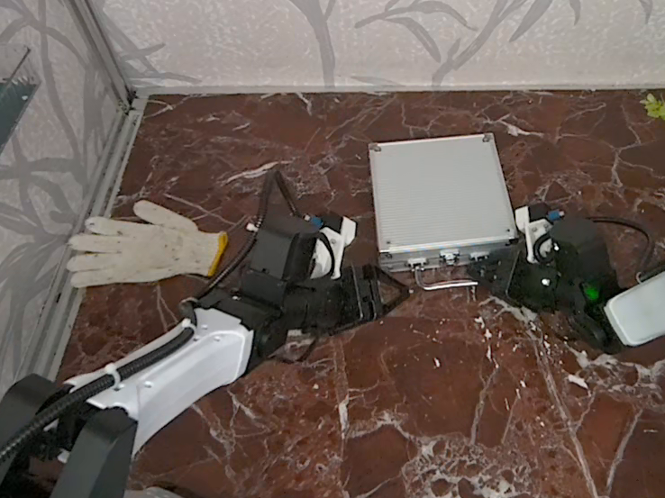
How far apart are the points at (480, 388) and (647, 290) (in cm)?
31.0
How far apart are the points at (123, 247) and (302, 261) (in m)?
0.45
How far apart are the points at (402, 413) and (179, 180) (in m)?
0.54
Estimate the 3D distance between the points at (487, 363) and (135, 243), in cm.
56.5
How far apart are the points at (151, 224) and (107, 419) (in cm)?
62.7
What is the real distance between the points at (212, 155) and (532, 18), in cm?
60.6
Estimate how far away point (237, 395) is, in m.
0.88
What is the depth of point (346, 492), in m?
0.80
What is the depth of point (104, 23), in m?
1.14
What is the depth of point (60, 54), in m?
1.08
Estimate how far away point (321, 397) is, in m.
0.88
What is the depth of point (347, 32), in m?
1.18
